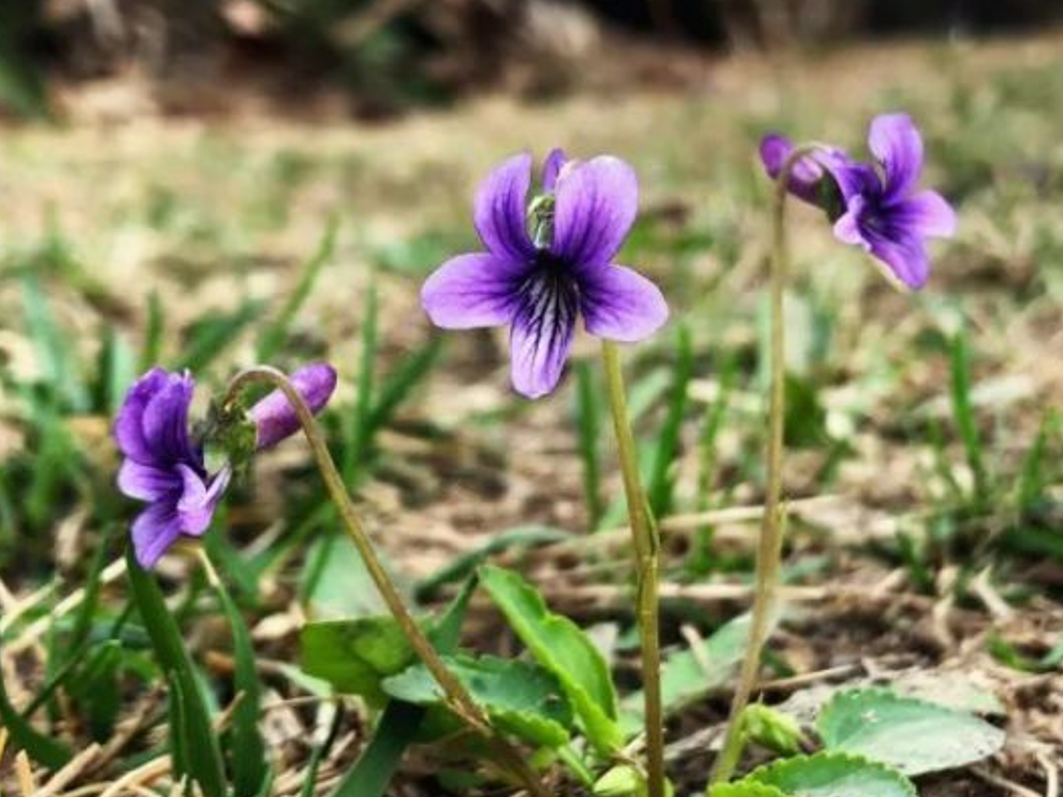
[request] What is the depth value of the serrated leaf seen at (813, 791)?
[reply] 16.6 cm
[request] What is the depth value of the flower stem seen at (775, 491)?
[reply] 16.8 cm
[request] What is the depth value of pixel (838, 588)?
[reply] 21.7 cm
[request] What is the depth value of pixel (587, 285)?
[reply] 14.8 cm
